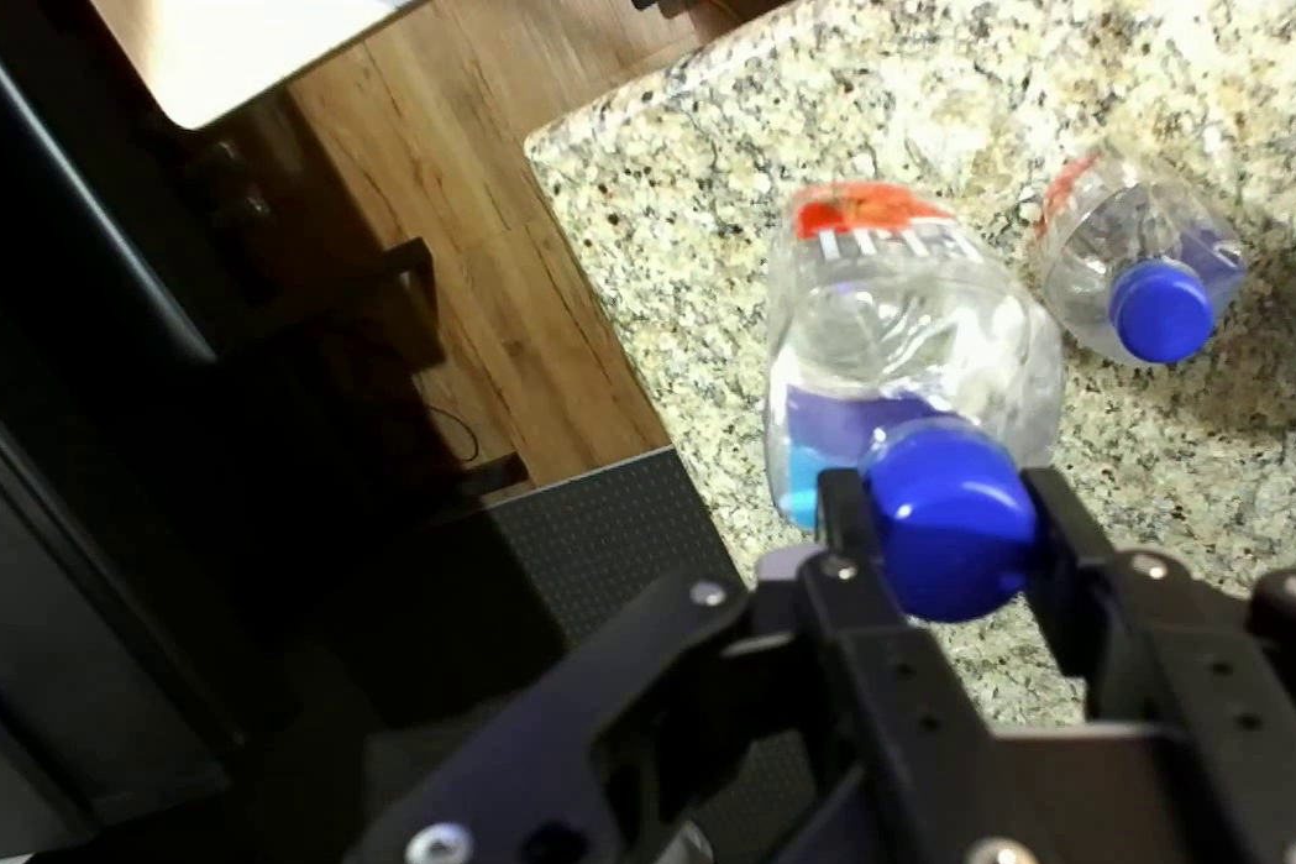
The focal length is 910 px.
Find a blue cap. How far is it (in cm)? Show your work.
Position in the image: (1159, 307)
Edge pixels: (1137, 263), (1184, 357)
Size in pixels = sqrt((1184 - 1137)**2 + (357 - 263)**2) = 105 px
Actual size ~ 3.5 cm
Depth = focal length * actual size / size in pixels = 910 * 3.5 / 105 = 30.3 cm
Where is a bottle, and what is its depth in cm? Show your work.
Position in the image: (912, 338)
Edge pixels: (769, 372), (1062, 376)
Size in pixels = sqrt((1062 - 769)**2 + (376 - 372)**2) = 293 px
Actual size ~ 6.6 cm
Depth = focal length * actual size / size in pixels = 910 * 6.6 / 293 = 20.5 cm
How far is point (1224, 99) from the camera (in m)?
0.42
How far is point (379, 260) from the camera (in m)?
1.41
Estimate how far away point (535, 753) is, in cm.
9.1
